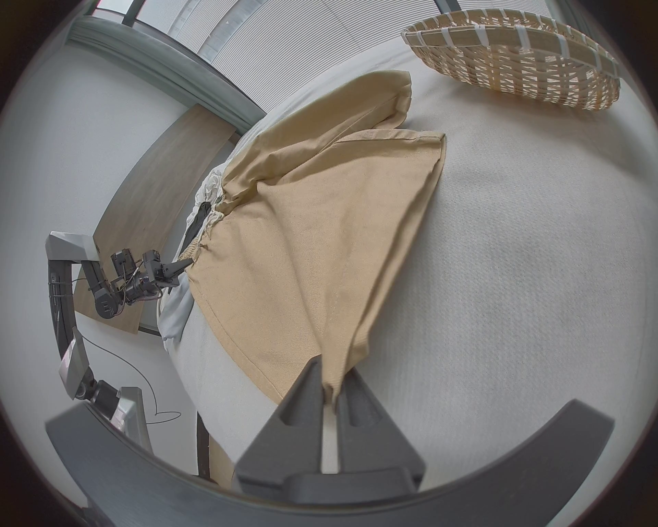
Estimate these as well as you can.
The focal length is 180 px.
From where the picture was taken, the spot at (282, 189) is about 20.0 cm away.
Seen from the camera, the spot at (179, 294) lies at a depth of 37.2 cm.
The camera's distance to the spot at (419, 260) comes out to 9.6 cm.
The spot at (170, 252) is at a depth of 74.9 cm.
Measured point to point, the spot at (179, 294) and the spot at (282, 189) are 40.6 cm apart.
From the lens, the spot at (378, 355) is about 9.2 cm away.
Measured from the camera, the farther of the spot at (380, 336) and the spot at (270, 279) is the spot at (270, 279).
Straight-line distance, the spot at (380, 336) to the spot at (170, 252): 108.8 cm.
